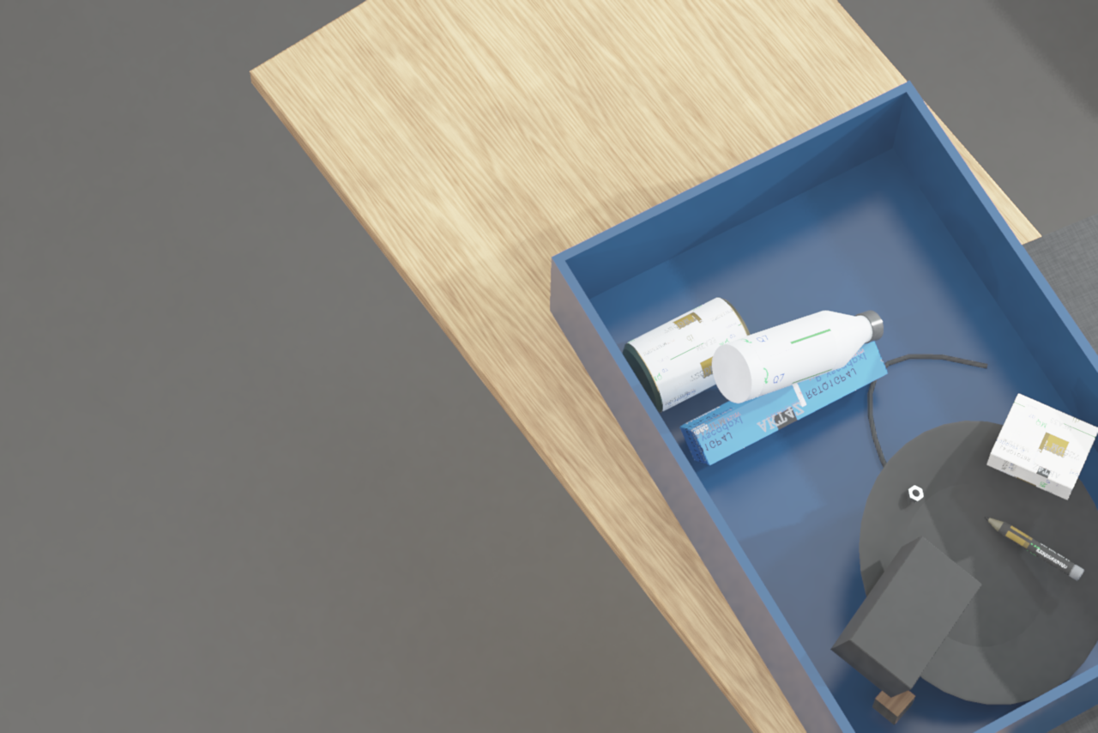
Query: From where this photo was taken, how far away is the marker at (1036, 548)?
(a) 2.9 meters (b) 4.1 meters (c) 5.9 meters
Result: (a) 2.9 meters
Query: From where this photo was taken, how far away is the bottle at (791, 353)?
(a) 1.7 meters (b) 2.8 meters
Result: (b) 2.8 meters
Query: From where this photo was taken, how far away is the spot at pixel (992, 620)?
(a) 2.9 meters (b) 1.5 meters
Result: (a) 2.9 meters
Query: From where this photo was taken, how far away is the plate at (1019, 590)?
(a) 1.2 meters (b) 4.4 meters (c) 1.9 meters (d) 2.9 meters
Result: (d) 2.9 meters
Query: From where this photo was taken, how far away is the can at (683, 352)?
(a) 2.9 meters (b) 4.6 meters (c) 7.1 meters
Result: (a) 2.9 meters
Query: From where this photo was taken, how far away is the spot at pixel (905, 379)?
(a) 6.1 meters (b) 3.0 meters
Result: (b) 3.0 meters
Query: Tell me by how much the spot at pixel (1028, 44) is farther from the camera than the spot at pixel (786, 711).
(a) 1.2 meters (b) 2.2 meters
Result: (a) 1.2 meters
